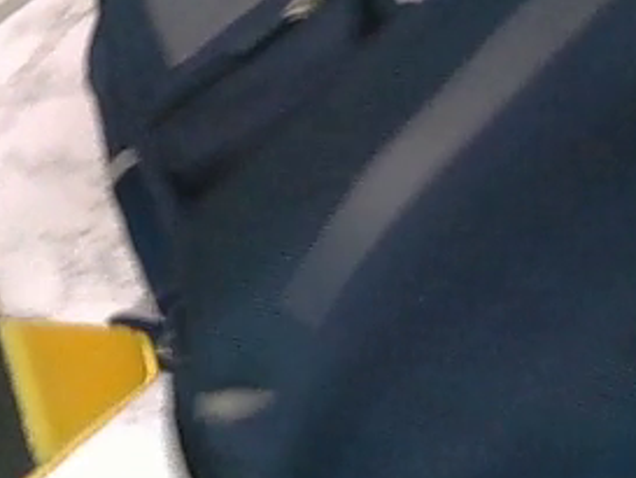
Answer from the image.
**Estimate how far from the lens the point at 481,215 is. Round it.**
28 cm

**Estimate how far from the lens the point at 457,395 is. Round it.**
28 cm

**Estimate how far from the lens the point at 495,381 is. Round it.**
28 cm

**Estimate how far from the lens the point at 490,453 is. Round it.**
28 cm

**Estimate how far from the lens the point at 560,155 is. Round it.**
28 cm

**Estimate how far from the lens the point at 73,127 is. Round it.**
58 cm

